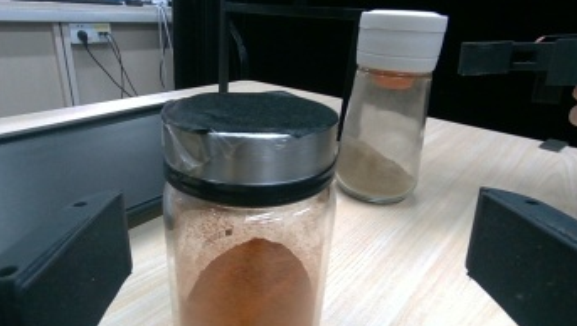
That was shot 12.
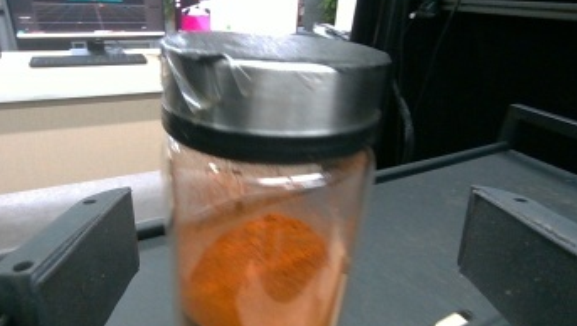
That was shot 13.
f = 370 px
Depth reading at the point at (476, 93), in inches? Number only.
45.0
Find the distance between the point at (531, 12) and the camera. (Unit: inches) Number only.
39.4
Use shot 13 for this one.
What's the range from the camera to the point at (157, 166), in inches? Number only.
59.8
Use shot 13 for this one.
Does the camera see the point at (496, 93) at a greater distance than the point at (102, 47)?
no
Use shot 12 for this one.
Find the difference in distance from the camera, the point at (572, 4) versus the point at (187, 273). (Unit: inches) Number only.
30.9
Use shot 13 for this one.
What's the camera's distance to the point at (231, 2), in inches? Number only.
70.5
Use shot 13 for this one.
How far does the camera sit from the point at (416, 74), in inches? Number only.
49.7
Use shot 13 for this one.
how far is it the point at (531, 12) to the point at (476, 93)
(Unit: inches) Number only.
9.5
